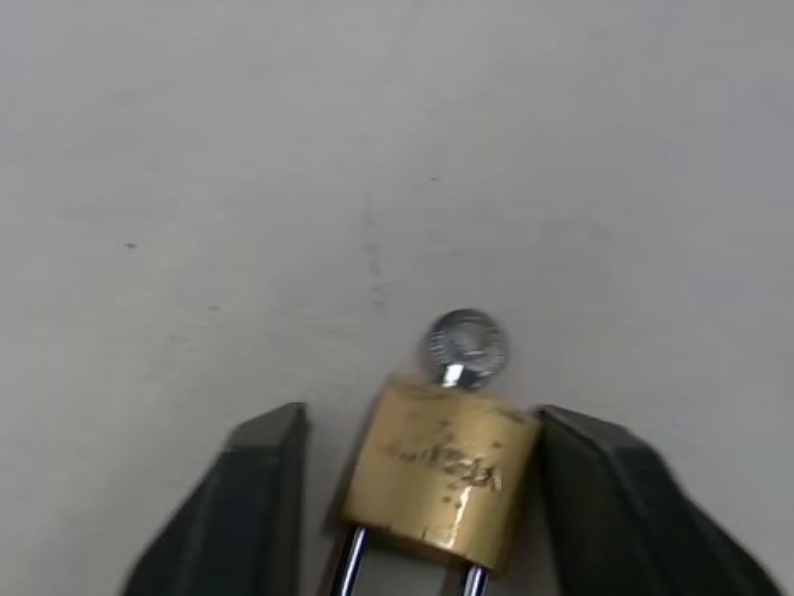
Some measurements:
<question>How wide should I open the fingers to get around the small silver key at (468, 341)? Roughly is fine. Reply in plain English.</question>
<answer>Edge to edge, the small silver key at (468, 341) spans 14 mm.</answer>
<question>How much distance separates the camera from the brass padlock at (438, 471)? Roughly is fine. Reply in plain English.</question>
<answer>In this image, the depth of the brass padlock at (438, 471) is roughly 90 mm.</answer>
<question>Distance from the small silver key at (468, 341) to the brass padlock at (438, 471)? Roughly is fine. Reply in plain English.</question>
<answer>The distance separating the brass padlock at (438, 471) and the small silver key at (468, 341) is roughly 26 mm.</answer>
